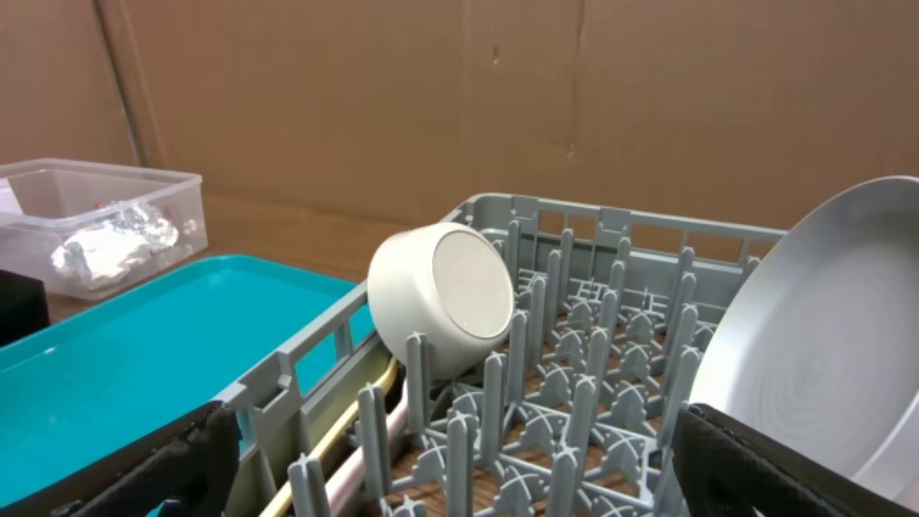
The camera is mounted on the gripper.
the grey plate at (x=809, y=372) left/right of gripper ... Right.
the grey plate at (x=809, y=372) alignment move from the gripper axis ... Right: 178 mm, then down: 79 mm.
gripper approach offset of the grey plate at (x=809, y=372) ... 117 mm.
